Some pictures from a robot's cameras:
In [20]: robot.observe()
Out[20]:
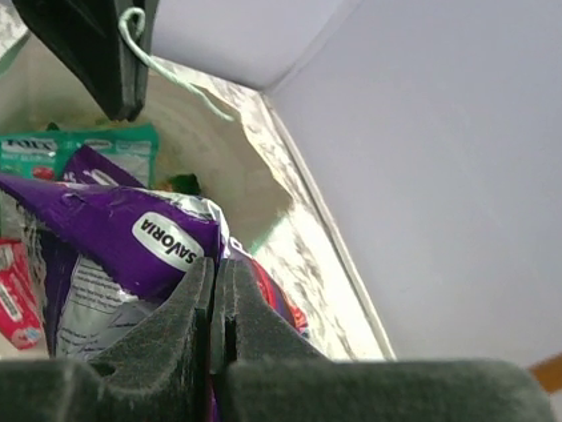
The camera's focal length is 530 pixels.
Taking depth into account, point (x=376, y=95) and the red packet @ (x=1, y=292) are 69.3 centimetres apart.
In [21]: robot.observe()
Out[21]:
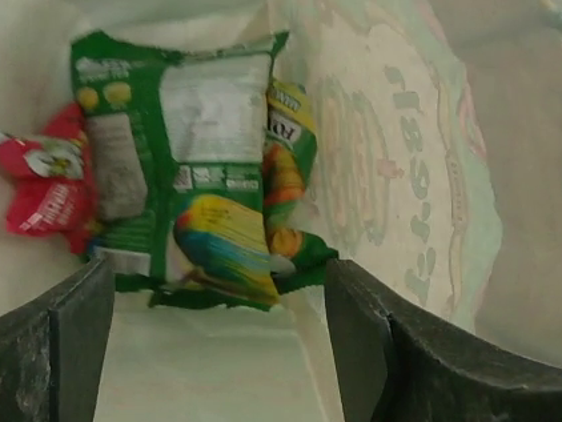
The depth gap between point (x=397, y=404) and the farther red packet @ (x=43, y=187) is 18.9 centimetres.
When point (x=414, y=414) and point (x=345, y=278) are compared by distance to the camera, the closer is point (x=414, y=414).
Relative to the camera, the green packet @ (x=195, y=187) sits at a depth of 29.4 centimetres.
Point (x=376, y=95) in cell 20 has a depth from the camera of 89.7 centimetres.
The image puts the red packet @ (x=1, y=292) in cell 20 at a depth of 36.1 centimetres.
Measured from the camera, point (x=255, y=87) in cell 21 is 29.4 centimetres away.
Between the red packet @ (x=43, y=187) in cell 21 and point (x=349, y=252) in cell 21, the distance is 17.0 centimetres.
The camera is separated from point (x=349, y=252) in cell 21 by 28.6 centimetres.
